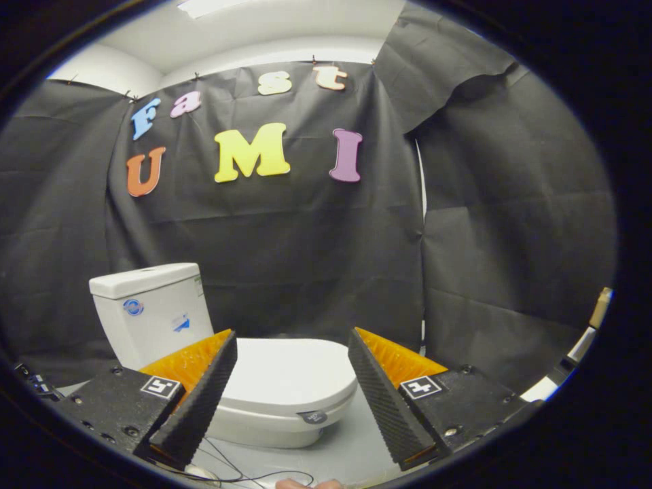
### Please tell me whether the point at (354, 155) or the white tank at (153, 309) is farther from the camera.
the point at (354, 155)

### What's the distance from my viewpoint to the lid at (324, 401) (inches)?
~12.9 in

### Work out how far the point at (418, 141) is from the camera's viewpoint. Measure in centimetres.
~84.3 cm

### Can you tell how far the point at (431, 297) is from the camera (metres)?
~0.795 m

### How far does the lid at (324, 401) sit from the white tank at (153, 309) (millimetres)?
~452 mm

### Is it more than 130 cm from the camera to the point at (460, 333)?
no

